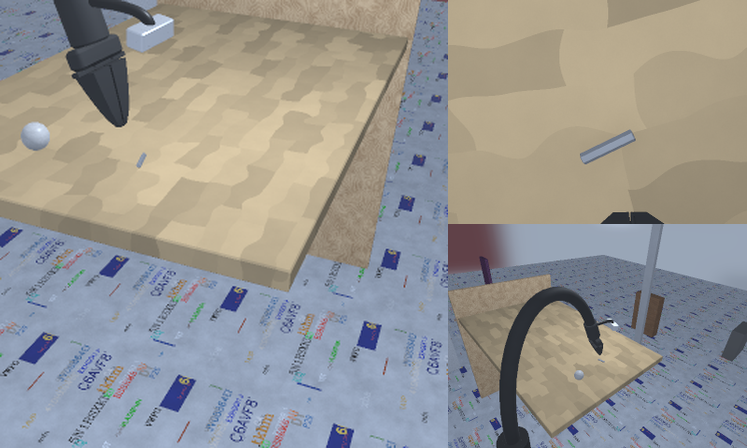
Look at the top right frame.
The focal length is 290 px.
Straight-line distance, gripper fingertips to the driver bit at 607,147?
Around 5.4 centimetres to the driver bit at 607,147.

